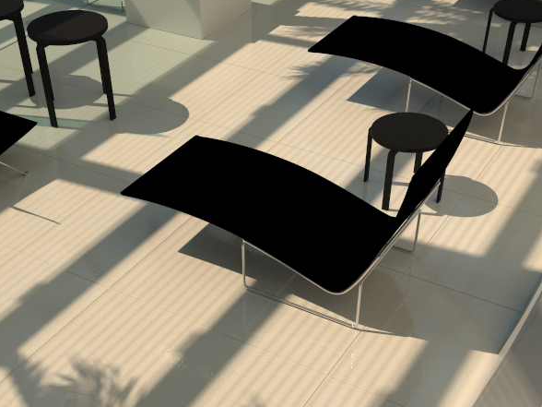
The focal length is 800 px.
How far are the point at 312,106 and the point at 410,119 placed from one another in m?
1.51

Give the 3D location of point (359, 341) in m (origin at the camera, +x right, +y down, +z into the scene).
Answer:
(0.54, 0.84, 4.91)

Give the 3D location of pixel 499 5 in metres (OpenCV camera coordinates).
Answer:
(2.12, -1.80, 8.08)

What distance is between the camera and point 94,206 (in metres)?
6.19

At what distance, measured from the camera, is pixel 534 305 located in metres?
3.93

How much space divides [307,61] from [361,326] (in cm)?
397

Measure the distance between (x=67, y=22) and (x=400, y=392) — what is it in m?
4.44

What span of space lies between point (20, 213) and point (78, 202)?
17.5 inches

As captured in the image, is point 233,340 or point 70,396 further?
point 233,340

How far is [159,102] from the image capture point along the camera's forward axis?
7.64 meters

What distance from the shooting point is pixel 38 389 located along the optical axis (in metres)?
4.55

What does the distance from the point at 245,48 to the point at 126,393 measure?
493 cm

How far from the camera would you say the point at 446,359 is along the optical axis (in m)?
4.78

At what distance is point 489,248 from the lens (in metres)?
5.72

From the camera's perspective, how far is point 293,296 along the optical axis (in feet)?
17.3

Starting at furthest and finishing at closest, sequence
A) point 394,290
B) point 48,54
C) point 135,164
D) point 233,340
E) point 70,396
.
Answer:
1. point 48,54
2. point 135,164
3. point 394,290
4. point 233,340
5. point 70,396

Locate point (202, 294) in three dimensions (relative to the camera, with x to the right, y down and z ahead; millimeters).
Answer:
(-454, 600, 5291)

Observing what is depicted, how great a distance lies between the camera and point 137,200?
6.26 meters

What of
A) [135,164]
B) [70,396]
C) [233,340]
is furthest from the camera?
[135,164]

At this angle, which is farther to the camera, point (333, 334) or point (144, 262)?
point (144, 262)

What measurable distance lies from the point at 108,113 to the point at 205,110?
0.88 meters

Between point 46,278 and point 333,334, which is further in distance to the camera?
point 46,278

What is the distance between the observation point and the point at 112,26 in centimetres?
919
